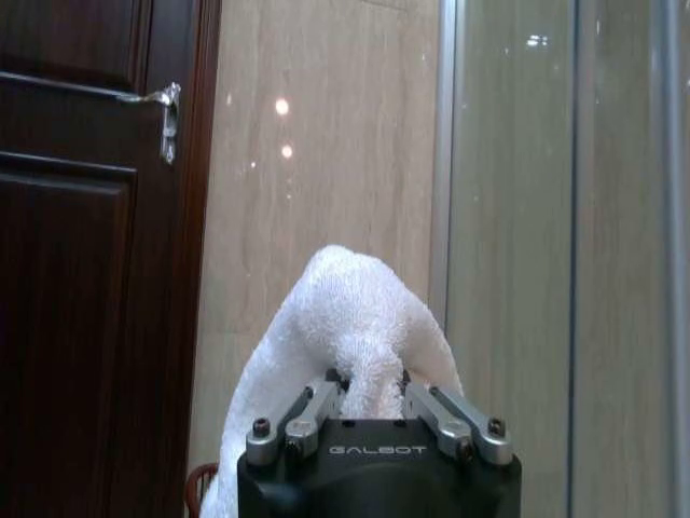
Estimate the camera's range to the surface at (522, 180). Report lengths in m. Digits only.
0.559
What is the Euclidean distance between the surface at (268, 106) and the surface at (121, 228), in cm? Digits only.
40.4
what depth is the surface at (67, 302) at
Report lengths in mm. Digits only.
779
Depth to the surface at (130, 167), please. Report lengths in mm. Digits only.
813
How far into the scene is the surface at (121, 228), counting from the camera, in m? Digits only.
0.803
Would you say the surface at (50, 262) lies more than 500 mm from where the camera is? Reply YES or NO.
YES.
